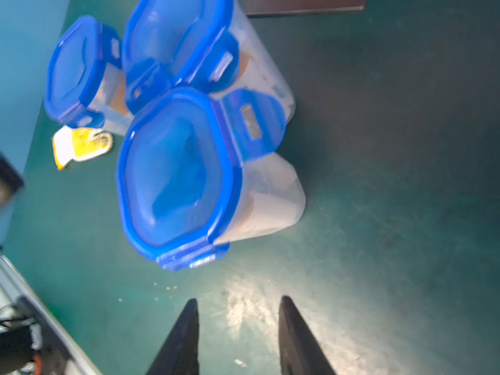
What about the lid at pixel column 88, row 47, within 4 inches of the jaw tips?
nope
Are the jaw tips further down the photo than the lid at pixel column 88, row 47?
yep
